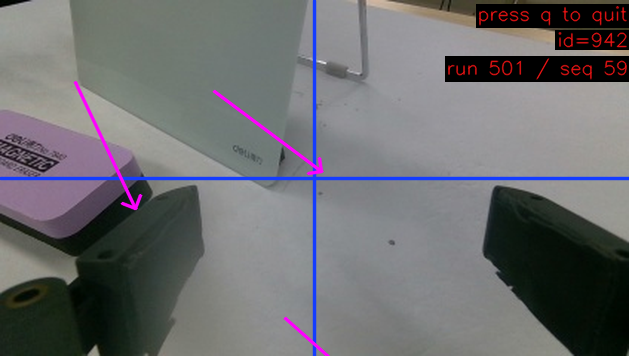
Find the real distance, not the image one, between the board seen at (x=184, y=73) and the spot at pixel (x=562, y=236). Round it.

Roughly 19 centimeters in a straight line.

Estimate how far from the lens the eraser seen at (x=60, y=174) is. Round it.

The camera is 15 centimeters from the eraser seen at (x=60, y=174).

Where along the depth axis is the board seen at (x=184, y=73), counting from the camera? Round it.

Approximately 19 centimeters.

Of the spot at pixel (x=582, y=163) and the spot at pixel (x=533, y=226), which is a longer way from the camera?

It's the spot at pixel (x=582, y=163).

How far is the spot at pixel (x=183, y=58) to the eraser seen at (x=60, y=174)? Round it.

About 9 centimeters.

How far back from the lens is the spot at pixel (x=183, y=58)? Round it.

The camera is 19 centimeters from the spot at pixel (x=183, y=58).

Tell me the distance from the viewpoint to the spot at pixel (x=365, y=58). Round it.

The camera is 25 centimeters from the spot at pixel (x=365, y=58).

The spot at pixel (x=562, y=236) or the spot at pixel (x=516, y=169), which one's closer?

Going with the spot at pixel (x=562, y=236).

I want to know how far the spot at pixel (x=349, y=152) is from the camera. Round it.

The camera is 20 centimeters from the spot at pixel (x=349, y=152).

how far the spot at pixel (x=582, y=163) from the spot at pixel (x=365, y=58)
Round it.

I'd say 16 centimeters.

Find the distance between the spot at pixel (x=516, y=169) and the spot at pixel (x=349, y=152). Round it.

Approximately 10 centimeters.

